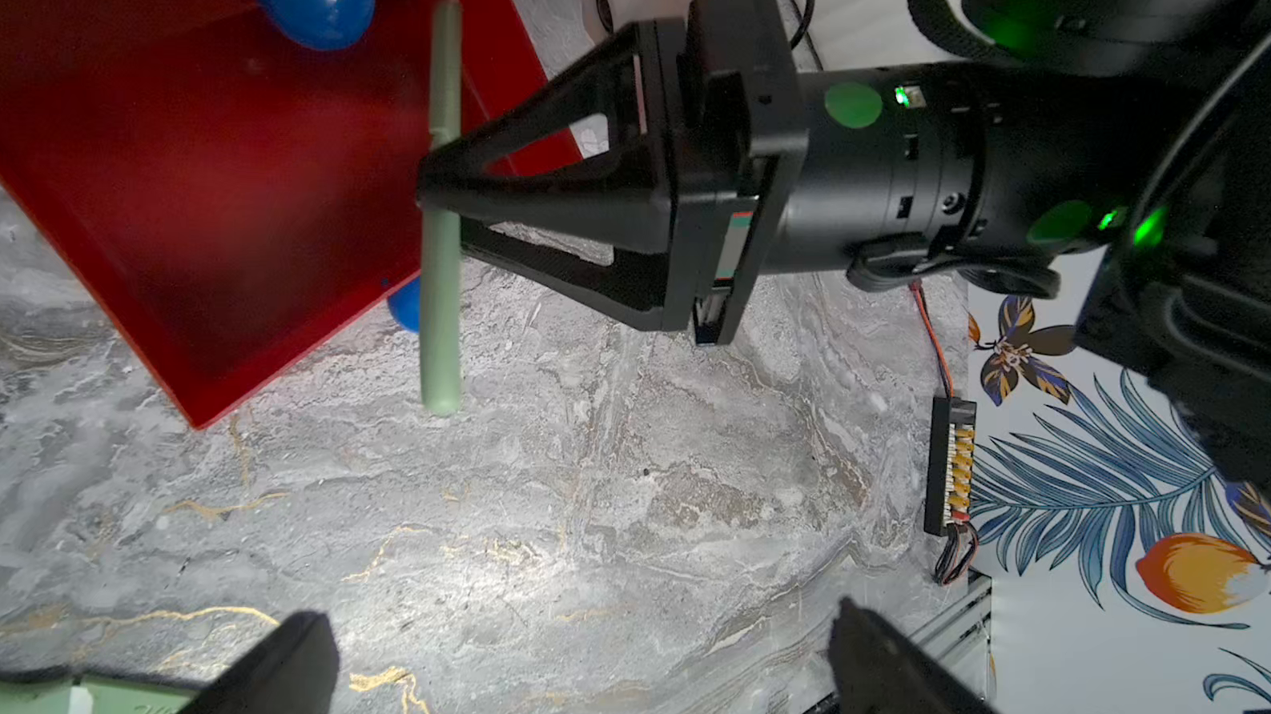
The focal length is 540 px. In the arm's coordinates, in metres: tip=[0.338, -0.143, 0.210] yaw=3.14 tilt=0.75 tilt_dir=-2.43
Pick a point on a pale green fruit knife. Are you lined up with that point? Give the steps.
Pale green fruit knife: at (441, 300)
Going straight down, the gripper lands at: (351, 452)
Error right in the picture ≈ 0.010 m
Error up in the picture ≈ 0.063 m
Picture right, in the arm's axes = (cos(yaw), sin(yaw)) = (cos(3.14), sin(3.14)) = (-1.000, 0.002)
Picture up, in the arm's axes = (-sin(yaw), cos(yaw)) = (-0.002, -1.000)
Move = error right × picture right + error up × picture up = 0.010 × (-1.000, 0.002) + 0.063 × (-0.002, -1.000) = (-0.010, -0.063) m
Goal = tip + move = (0.338, -0.143) + (-0.010, -0.063) = (0.328, -0.206) m
Length of the move = √((-0.010)² + (-0.063)²) = 0.064 m
Lined up (within 0.02 m)? 0.064 ≥ 0.02, so no
